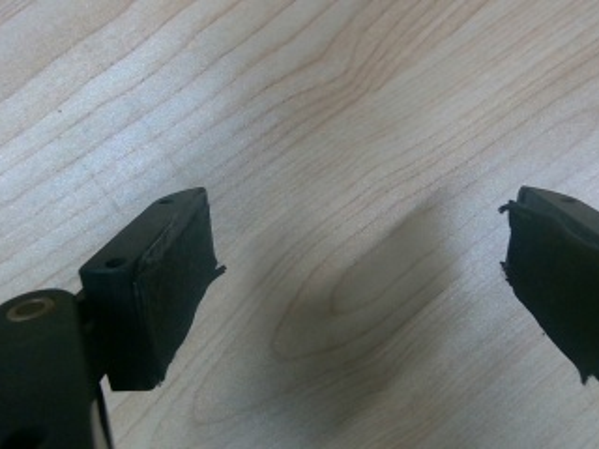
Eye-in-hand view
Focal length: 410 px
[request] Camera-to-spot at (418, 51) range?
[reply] 12.4 cm.
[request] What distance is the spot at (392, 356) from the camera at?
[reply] 11.9 cm.
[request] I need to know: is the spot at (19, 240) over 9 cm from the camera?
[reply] Yes.
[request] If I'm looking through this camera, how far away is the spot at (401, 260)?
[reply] 12.0 cm.
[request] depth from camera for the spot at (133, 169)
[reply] 12.6 cm.
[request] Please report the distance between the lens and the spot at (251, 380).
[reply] 12.0 cm.
